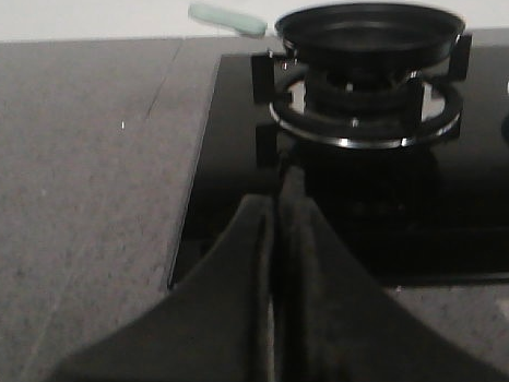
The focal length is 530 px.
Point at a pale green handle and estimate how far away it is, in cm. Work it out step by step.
Location: (245, 24)
Endpoints: (188, 9), (265, 29)
Size in pixels = sqrt((265 - 188)^2 + (29 - 9)^2) = 80 px
Real size: about 6.2 cm
Distance from the camera = focal length * real size / size in pixels = 530 * 6.2 / 80 = 41.1 cm
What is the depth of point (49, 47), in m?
0.71
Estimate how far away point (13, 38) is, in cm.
74.4
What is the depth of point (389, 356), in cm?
6.1
